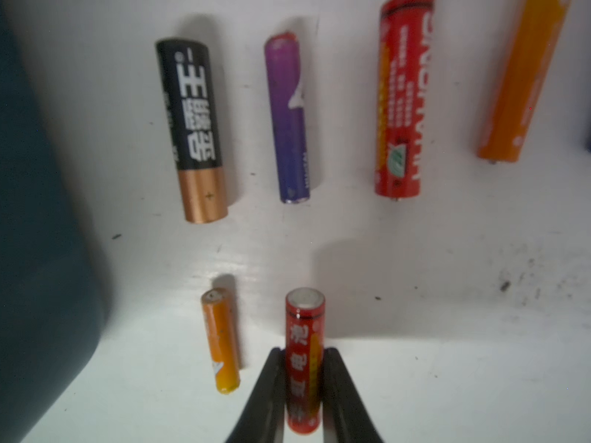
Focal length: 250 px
- the red battery at pixel (305, 326) camera distance: 0.082 meters
- estimated 3D distance, the red battery at pixel (305, 326) to the surface at (369, 47): 0.082 meters
- the surface at (548, 275) depth: 0.089 meters
- measured depth of the surface at (412, 357): 0.104 meters
- the surface at (188, 406) camera depth: 0.122 meters
- the surface at (350, 44) distance from viewpoint: 0.071 meters
- the surface at (412, 357) to the surface at (548, 275) straight line: 0.057 meters
